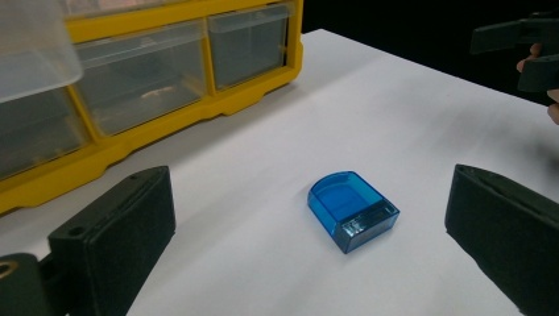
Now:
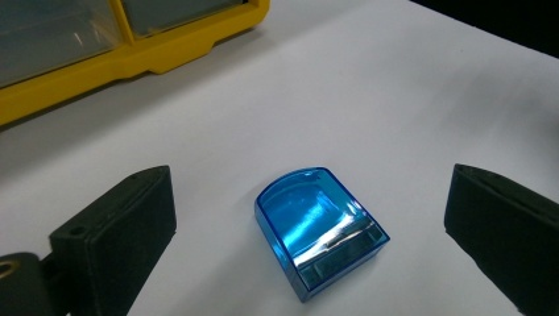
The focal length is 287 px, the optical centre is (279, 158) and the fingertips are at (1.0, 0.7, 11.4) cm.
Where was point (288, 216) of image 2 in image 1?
[333, 200]
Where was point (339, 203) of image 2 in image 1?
[365, 192]
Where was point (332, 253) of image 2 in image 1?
[363, 219]
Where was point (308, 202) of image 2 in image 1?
[345, 192]
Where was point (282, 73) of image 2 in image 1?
[314, 113]
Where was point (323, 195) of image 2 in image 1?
[354, 188]
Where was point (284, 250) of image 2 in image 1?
[333, 218]
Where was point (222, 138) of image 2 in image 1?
[277, 157]
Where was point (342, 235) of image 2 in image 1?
[368, 210]
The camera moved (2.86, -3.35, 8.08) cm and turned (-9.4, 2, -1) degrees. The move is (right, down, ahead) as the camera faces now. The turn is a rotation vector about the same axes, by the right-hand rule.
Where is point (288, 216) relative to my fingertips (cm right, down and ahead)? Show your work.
Same point in image 1: (333, 200)
Lens distortion: small
Without the rotation = (333, 200) rotated by (9.4, -2, 1) degrees = (322, 153)
Shift in y = 153 - 216 = -63 px
Pixels from centre = 153 - 158 = -5 px
Depth = (focal length × move down - pixels from centre × move ahead) / shift = (287 × (-3.35) - (-5) × 8.08) / (-63) = (-961.45 - (-40.4)) / (-63) = -921.05 / (-63) = 14.6 cm
Right of the camera = (x - centre x) × depth / focal length = (288 - 279) × 14.6 / 287 = 0.5 cm
Down from the camera = (y - centre y) × depth / focal length = (216 - 158) × 14.6 / 287 = 3.0 cm
Offset = (right, down, depth) - fingertips = (0.5, 3.0, 14.6) - (1.0, 0.7, 11.4) = (-0.5, 2.3, 3.2) cm
Is that point where the fingertips would close? no
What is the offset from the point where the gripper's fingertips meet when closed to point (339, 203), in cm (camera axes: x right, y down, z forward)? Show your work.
Same point in image 1: (365, 192)
Lens distortion: small
Without the rotation = (365, 192) rotated by (9.4, -2, 1) degrees = (353, 146)
Shift in y = 146 - 203 = -57 px
Pixels from centre = 146 - 158 = -12 px
Depth = (focal length × move down - pixels from centre × move ahead) / shift = (287 × (-3.35) - (-12) × 8.08) / (-57) = (-961.45 - (-96.96)) / (-57) = -864.49 / (-57) = 15.2 cm
Right of the camera = (x - centre x) × depth / focal length = (339 - 279) × 15.2 / 287 = 3.2 cm
Down from the camera = (y - centre y) × depth / focal length = (203 - 158) × 15.2 / 287 = 2.4 cm
Offset = (right, down, depth) - fingertips = (3.2, 2.4, 15.2) - (1.0, 0.7, 11.4) = (2.2, 1.7, 3.8) cm
Is that point where the fingertips would close? no
